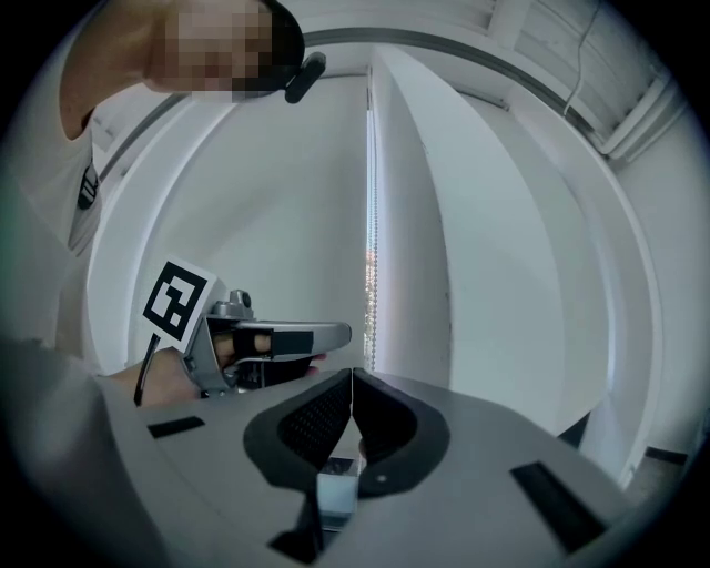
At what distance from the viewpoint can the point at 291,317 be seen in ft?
0.835

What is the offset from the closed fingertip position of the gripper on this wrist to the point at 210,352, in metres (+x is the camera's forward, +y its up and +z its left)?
(-0.004, 0.001, 0.106)

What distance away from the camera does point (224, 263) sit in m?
0.281

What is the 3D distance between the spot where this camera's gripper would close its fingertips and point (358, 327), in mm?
143

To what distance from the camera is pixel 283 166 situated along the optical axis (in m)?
0.335

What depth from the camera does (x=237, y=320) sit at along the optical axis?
12.1 centimetres

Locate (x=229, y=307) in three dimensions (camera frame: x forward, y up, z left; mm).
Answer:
(122, -18, 105)

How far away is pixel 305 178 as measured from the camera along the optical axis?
322 millimetres

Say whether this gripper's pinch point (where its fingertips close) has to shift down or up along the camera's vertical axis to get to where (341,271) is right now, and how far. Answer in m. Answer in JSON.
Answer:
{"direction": "up", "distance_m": 0.077}

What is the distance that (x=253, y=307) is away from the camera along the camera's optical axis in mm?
260

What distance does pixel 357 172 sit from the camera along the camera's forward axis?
0.320 m

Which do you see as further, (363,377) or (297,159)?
(297,159)

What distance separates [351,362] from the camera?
23.7 centimetres

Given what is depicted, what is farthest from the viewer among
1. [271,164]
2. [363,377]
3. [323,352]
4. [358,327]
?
[271,164]

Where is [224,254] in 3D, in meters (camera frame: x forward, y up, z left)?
(0.286, 0.064, 0.261)

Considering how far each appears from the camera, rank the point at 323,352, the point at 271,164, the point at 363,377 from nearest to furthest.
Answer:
the point at 363,377 < the point at 323,352 < the point at 271,164

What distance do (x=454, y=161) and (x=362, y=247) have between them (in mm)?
197

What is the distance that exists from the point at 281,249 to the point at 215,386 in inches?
9.26

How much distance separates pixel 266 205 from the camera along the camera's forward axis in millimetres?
308

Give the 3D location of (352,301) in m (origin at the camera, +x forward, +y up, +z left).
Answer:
(0.258, -0.023, 0.002)

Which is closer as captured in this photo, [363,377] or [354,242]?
[363,377]

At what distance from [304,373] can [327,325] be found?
70mm

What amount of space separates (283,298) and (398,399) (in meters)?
0.240

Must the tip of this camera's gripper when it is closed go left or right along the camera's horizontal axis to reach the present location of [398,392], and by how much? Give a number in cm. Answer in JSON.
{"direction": "right", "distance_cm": 2.9}

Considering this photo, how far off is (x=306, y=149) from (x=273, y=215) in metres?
0.219

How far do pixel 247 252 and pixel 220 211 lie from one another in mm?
164

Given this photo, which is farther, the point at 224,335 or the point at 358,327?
the point at 358,327
